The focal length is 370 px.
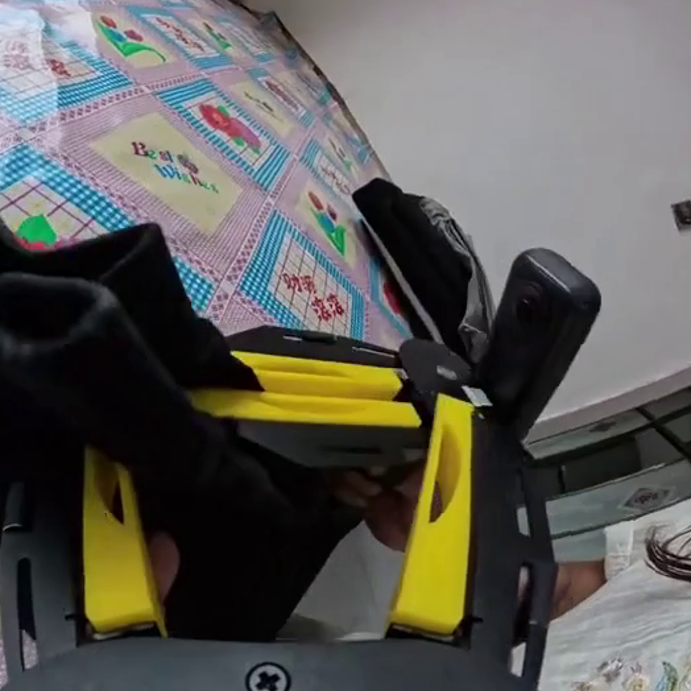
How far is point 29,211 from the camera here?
0.247 metres

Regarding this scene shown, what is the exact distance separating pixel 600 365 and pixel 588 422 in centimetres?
22.8

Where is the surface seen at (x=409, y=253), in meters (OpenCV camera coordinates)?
(0.155, -0.219, 0.889)

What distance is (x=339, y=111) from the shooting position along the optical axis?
1.501 m

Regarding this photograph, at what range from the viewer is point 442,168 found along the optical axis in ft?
4.651

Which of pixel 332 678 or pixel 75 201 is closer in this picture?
pixel 332 678

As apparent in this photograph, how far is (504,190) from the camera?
4.409 ft

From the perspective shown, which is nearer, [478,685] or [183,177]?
[478,685]

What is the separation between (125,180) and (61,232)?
0.132 meters

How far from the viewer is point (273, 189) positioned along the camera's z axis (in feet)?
2.208

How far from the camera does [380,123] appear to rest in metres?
1.478

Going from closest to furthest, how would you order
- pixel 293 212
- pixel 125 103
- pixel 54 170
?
pixel 54 170 → pixel 125 103 → pixel 293 212

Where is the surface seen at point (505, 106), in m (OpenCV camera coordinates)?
(0.655, -0.947, 1.273)

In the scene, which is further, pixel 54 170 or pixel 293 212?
pixel 293 212

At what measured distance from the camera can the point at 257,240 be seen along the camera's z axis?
54.0cm

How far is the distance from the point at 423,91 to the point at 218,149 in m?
1.217

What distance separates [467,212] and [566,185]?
408mm

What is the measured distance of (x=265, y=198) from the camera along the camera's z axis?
2.064 ft

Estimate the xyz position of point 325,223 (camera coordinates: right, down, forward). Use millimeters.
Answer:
(-39, -264, 793)

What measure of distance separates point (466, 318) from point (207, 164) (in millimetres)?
642

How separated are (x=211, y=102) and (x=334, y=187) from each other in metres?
0.395

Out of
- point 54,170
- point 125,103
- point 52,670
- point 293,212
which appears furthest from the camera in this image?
point 293,212

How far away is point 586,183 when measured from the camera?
1.215 meters
